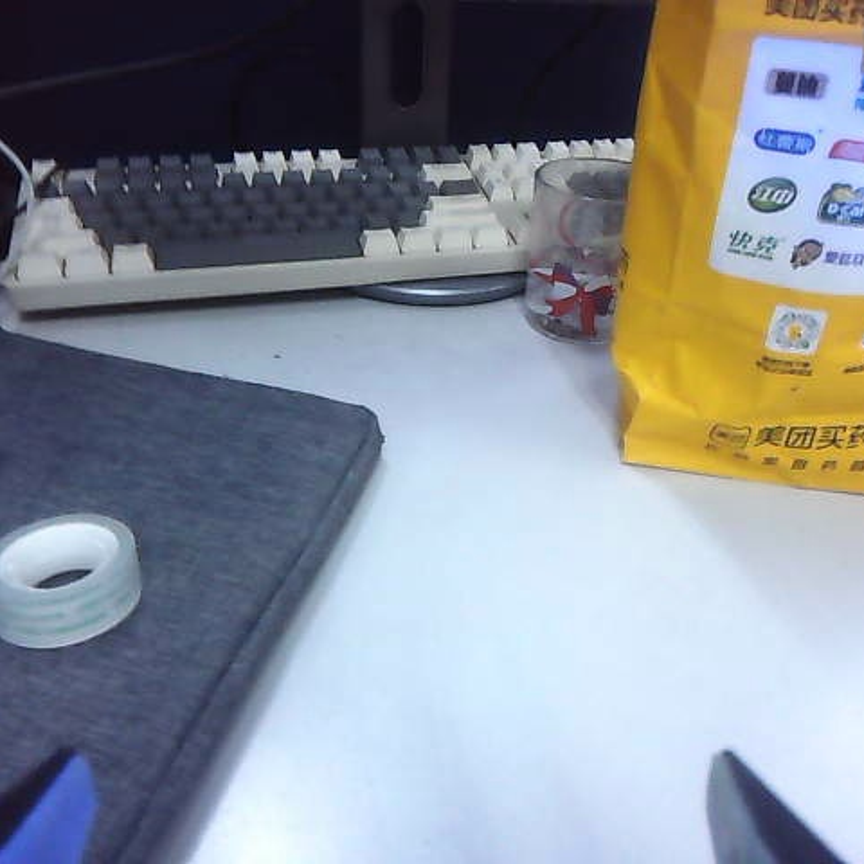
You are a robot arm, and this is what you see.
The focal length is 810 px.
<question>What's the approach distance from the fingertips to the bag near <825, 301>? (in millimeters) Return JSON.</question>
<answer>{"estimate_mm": 245}</answer>
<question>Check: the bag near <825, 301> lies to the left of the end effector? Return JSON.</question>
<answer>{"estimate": false}</answer>
